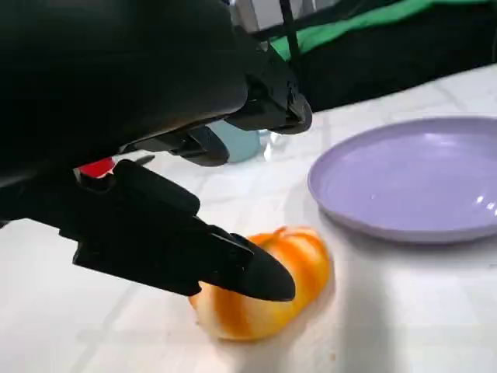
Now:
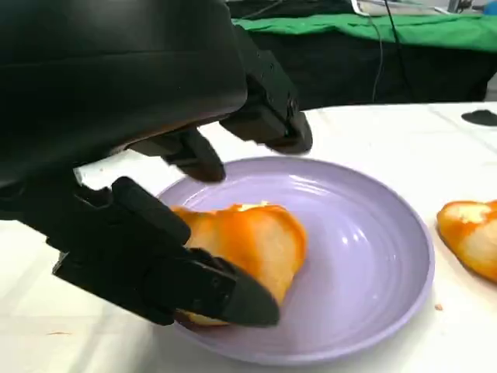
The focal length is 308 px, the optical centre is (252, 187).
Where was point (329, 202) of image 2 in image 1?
[462, 149]
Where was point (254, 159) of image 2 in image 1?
[384, 127]
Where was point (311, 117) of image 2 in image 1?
[426, 91]
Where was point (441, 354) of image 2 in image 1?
out of view
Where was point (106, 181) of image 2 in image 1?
[264, 166]
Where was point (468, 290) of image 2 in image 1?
out of view
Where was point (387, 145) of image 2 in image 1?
out of view
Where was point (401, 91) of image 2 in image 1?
out of view
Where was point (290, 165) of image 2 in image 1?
[418, 127]
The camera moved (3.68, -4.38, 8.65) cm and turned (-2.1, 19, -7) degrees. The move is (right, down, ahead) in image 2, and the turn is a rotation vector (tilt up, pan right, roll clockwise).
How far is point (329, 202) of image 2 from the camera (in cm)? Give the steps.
Match in image 1: (462, 149)
Lens distortion: small
Without the rotation = (462, 149) rotated by (2.1, -19, 7) degrees = (340, 160)
Disparity in y = 160 − 202 = -42 px
Pixels from centre = 160 − 187 = -27 px
Depth = (focal length × move down − pixels from centre × move ahead) ÷ disparity = (308 × (-4.38) − (-27) × 8.65) ÷ (-42) = (-1349.04 − (-233.55)) ÷ (-42) = -1115.49 ÷ (-42) = 26.6 cm
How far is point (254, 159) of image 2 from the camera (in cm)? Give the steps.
Match in image 1: (384, 127)
Lens distortion: small
Without the rotation = (384, 127) rotated by (2.1, -19, 7) degrees = (282, 130)
Disparity in y = 130 − 159 = -29 px
Pixels from centre = 130 − 187 = -57 px
Depth = (focal length × move down − pixels from centre × move ahead) ÷ disparity = (308 × (-4.38) − (-57) × 8.65) ÷ (-29) = (-1349.04 − (-493.05)) ÷ (-29) = -855.99 ÷ (-29) = 29.5 cm
